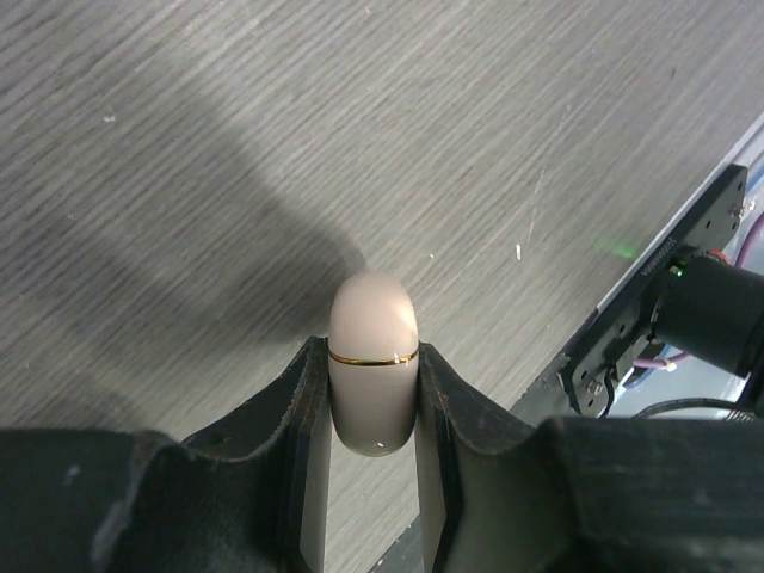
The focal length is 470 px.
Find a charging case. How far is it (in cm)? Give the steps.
Pixel: (373, 313)
Endpoints: (373, 273), (373, 456)
Apparent size = 456 - 273 = 183 px
Actual size ≈ 4.6 cm
Depth = focal length · actual size / apparent size = 470 · 4.6 / 183 = 11.8 cm
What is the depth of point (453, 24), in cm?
14.0
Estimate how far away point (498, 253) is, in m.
0.201
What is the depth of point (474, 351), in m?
0.220
